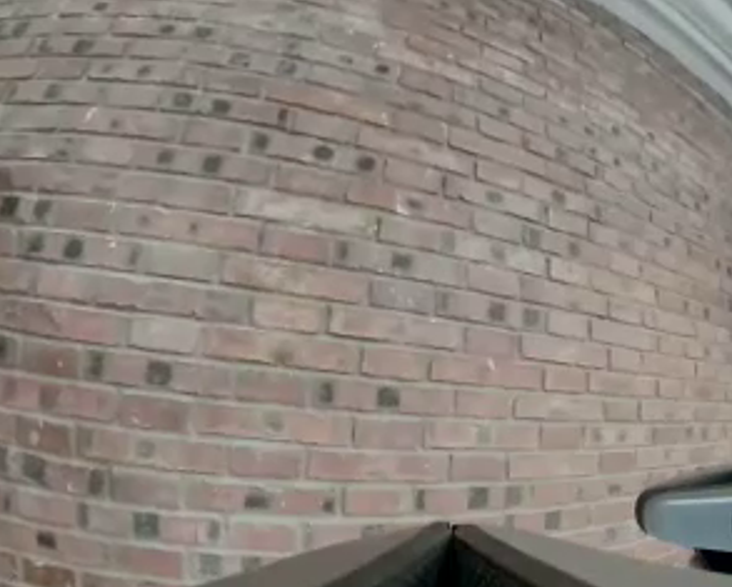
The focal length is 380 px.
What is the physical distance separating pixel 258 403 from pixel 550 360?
1.839ft

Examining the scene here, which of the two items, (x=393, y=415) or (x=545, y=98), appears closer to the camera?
(x=393, y=415)

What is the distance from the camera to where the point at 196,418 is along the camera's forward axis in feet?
1.834

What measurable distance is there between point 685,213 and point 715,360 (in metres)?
0.474

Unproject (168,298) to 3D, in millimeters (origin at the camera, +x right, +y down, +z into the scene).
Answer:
(-315, 3, 592)

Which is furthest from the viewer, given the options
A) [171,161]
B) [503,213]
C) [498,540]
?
[503,213]

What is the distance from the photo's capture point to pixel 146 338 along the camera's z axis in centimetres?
57.3

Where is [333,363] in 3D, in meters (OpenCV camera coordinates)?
(-0.055, 0.114, 0.617)

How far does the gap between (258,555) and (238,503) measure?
0.307 ft

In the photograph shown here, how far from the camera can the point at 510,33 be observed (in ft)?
2.933

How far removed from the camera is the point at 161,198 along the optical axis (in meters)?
0.625

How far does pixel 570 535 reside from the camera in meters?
0.616

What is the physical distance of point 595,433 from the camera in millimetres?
681

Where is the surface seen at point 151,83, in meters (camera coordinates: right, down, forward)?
(-0.417, -0.401, 0.665)

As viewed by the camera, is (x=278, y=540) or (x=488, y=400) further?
(x=488, y=400)

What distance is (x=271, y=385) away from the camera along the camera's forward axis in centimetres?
59.1

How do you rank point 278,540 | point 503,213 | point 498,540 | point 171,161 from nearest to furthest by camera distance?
1. point 498,540
2. point 278,540
3. point 171,161
4. point 503,213

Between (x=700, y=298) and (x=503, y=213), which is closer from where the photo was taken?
(x=503, y=213)

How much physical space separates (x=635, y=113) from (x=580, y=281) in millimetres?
682

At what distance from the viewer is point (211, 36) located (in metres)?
0.709

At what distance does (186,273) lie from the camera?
1.988 ft

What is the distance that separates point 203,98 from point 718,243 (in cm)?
149.1

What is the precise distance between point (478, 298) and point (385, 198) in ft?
0.839
